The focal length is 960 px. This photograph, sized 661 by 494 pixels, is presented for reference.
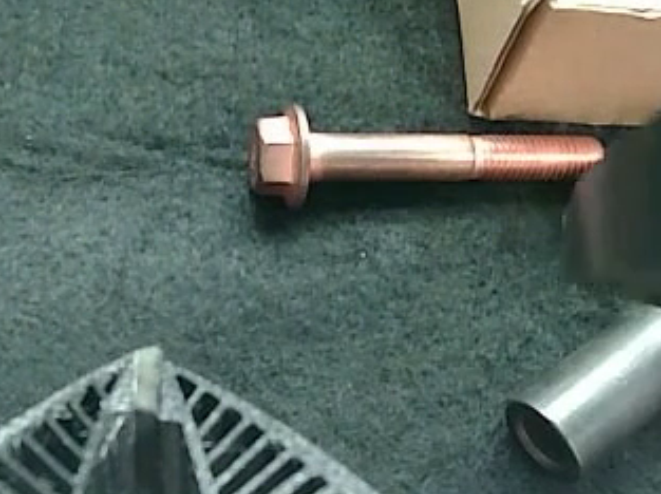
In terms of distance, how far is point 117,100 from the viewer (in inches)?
7.62

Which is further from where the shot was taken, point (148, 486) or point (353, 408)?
point (353, 408)

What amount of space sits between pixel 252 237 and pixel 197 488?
0.282 ft

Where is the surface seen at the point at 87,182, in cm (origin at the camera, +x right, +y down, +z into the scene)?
(-4.8, -1.3, 18.5)

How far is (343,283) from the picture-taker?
18.6 cm

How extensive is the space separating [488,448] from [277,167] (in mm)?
64

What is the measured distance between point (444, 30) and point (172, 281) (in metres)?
0.085

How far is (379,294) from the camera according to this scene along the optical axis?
0.186 m

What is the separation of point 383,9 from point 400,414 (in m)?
0.091

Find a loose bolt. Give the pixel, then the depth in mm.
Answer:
[412, 150], 189 mm

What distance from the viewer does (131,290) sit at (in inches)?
6.98

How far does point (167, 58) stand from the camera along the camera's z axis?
0.200 m

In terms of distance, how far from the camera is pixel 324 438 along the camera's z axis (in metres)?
0.173

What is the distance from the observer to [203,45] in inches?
7.98

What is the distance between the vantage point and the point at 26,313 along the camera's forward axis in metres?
0.171

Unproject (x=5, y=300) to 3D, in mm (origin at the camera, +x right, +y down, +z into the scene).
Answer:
(-60, 10, 172)

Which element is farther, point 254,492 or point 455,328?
point 455,328

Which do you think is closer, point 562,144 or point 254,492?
point 254,492
